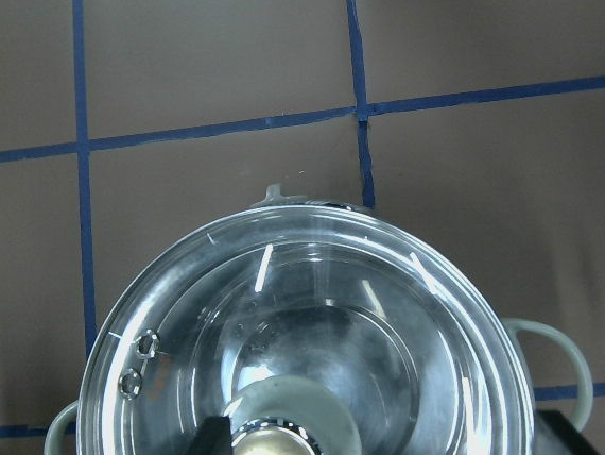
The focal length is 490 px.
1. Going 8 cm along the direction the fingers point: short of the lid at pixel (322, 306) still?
yes
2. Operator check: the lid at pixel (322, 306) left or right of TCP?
My answer: left.
